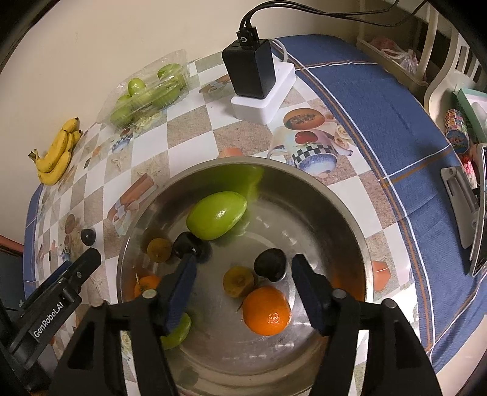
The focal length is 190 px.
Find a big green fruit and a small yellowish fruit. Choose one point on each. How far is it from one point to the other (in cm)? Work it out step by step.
Big green fruit: pixel (217, 215), depth ≈ 15.2 cm
Small yellowish fruit: pixel (239, 282), depth ≈ 13.8 cm
Offset across the image ≈ 5.5 cm
Depth offset = 15.2 − 13.8 = 1.4 cm
Total distance = √(offset across the image² + depth offset²) = √(5.5² + 1.4²) = 5.7 cm
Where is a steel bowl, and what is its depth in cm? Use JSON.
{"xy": [350, 219], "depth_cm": 12.4}
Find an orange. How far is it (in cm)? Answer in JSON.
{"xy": [267, 310], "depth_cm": 11.5}
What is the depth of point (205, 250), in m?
0.17
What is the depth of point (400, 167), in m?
0.15
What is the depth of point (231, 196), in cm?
15.8
